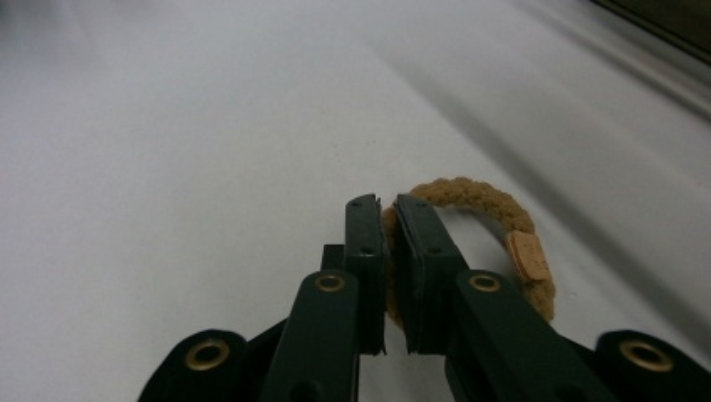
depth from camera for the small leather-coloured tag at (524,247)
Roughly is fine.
I'd say 9 centimetres.

